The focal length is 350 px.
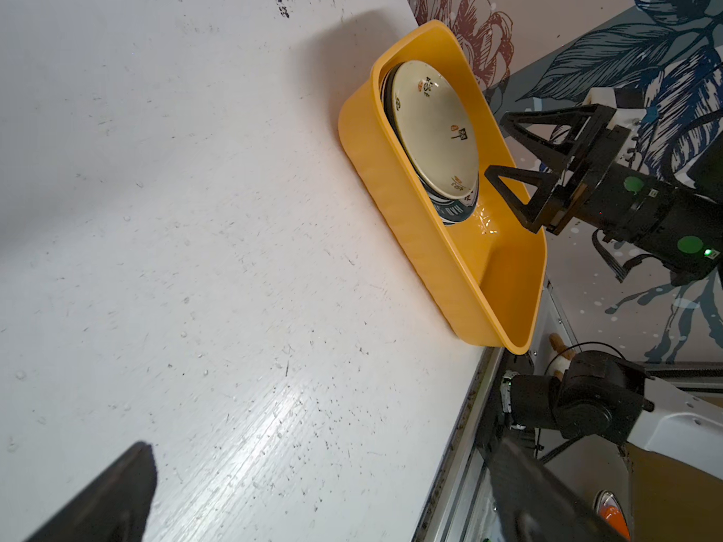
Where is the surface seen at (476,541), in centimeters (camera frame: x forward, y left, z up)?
(42.4, -12.5, -28.1)

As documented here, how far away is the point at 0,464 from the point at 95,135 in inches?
6.94

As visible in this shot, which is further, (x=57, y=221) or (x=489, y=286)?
(x=489, y=286)

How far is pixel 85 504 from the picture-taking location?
6.7 cm

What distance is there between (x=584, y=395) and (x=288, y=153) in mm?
403

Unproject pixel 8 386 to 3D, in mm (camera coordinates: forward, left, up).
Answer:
(162, 179, -55)

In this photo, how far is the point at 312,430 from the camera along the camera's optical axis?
0.29m

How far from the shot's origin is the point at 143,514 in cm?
8.6

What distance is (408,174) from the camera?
0.33 metres

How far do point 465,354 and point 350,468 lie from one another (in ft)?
0.76

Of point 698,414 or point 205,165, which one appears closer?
point 205,165

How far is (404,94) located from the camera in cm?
38.1

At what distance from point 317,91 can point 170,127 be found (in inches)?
6.81

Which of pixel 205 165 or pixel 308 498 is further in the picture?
pixel 308 498

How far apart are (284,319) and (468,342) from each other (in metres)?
0.26

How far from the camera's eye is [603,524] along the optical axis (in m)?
0.07

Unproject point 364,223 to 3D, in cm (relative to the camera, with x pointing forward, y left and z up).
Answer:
(38.3, -0.1, 4.9)

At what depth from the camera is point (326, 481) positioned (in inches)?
11.59

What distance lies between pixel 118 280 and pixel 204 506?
5.74 inches

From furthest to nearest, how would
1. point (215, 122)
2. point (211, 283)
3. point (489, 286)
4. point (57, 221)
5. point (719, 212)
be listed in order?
point (489, 286) > point (719, 212) > point (215, 122) > point (211, 283) > point (57, 221)

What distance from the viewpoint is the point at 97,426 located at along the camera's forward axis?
0.19 m

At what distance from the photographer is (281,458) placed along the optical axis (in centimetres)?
26.8

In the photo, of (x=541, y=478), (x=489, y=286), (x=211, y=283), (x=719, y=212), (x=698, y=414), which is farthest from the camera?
(x=489, y=286)
